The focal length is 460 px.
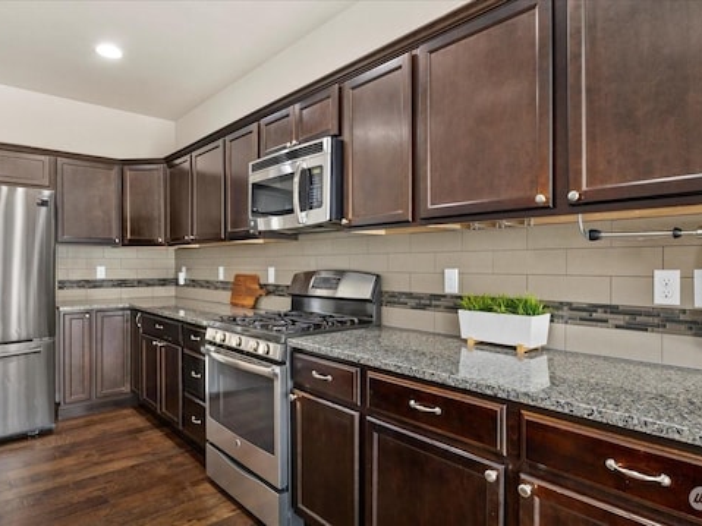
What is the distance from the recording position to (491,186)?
1703 mm

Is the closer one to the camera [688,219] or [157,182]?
[688,219]

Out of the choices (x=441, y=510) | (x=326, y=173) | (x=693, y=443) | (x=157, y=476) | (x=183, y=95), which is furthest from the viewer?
(x=183, y=95)

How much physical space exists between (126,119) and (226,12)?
234 cm

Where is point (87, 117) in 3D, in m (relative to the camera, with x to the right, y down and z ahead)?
(-2.47, -1.35, 4.23)

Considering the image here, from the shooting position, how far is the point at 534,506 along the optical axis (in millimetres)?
1255

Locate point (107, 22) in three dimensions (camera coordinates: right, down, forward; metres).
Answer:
(-1.48, -1.46, 2.77)

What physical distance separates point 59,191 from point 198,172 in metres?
1.28

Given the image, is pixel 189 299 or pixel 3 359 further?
pixel 189 299

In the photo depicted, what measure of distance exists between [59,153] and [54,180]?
9.3 inches

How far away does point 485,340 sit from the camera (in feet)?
6.20

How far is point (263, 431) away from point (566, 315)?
57.3 inches

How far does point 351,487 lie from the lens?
1.81 m

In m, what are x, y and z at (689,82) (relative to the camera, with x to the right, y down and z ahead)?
(0.89, -0.48, 1.25)

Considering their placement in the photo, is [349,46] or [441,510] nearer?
[441,510]

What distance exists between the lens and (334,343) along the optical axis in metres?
1.99

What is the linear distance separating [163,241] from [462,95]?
3.18 m

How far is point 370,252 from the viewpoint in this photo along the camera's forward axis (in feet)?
8.69

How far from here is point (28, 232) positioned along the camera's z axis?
3241 mm

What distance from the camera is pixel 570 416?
3.92ft

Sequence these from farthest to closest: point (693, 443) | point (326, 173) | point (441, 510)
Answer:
point (326, 173), point (441, 510), point (693, 443)

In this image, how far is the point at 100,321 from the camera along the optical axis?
380 centimetres

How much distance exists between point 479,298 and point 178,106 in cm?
358
